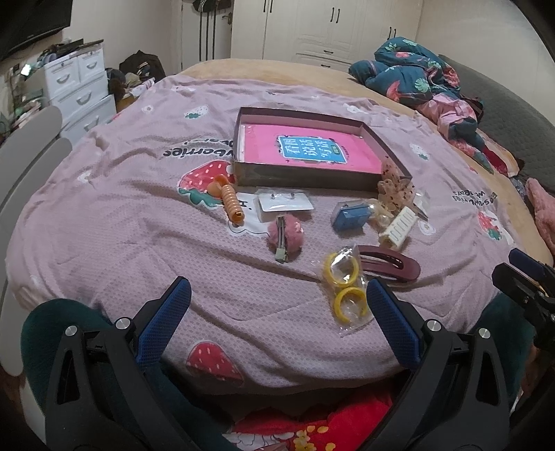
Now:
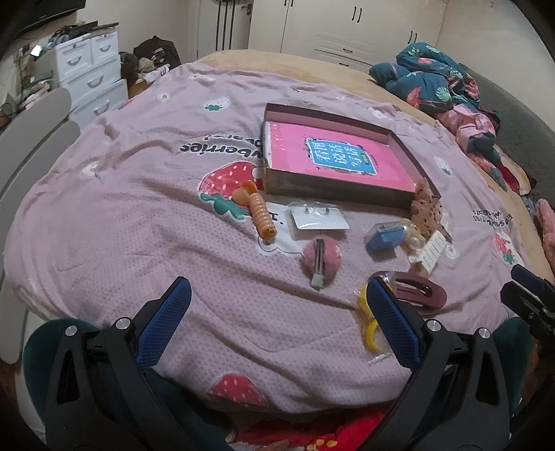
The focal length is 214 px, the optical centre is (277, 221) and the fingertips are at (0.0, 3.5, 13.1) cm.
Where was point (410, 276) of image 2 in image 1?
[378, 250]
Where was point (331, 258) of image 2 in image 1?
[291, 233]
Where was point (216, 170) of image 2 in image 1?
[194, 169]
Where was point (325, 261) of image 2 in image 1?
[286, 236]
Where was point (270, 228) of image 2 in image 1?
[237, 212]
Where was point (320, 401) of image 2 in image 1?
[292, 372]
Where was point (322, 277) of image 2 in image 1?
[284, 251]
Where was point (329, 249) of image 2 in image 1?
[289, 225]
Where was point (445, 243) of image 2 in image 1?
[416, 219]
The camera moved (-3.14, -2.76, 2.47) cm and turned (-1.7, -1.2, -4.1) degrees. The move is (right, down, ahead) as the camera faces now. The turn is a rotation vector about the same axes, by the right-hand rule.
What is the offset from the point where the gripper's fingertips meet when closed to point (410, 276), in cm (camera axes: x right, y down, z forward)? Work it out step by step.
Same point in image 1: (378, 250)
Lens distortion: too large to triangulate
Estimated depth ≈ 19.9 cm
Right of the camera ≈ 14.8 cm
Down from the camera ≈ 6.2 cm
From the fingertips = (right, down, depth) − fingertips = (14.8, 6.2, 19.9) − (0.0, 3.5, 13.1) = (14.8, 2.7, 6.8) cm
If I closed now, would that point be between the fingertips? no
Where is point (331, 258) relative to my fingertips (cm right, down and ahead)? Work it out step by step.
Same point in image 1: (291, 233)
Lens distortion: small
Without the rotation = (291, 233) rotated by (1.7, 1.2, 4.1) degrees = (295, 228)
Parallax in x = 295 − 331 = -36 px
Pixels from centre = 295 − 277 = 18 px
Depth = (focal length × move right − pixels from centre × move ahead) / parallax = (214 × (-3.14) − 18 × 2.47) / (-36) = (-671.96 − 44.46) / (-36) = -716.42 / (-36) = 19.9 cm
Right of the camera ≈ 5.2 cm
Down from the camera ≈ 3.6 cm
From the fingertips = (right, down, depth) − fingertips = (5.2, 3.6, 19.9) − (0.0, 3.5, 13.1) = (5.2, 0.1, 6.8) cm
If I closed now, would that point be between the fingertips? no
